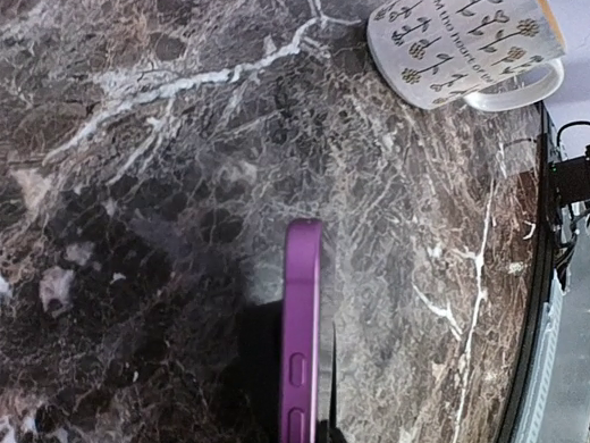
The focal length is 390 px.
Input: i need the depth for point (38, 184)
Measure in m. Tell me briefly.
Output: 0.114 m, roughly.
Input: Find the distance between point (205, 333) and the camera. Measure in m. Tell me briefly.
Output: Approximately 0.143 m.
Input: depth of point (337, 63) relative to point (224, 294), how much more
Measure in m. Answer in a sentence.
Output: Depth difference is 0.075 m.
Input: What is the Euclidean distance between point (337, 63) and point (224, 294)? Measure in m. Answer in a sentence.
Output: It's about 0.157 m.
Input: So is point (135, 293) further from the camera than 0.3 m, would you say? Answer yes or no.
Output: no
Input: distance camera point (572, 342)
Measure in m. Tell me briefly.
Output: Roughly 0.467 m from the viewpoint.
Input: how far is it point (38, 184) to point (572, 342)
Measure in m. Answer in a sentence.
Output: They're about 0.650 m apart.
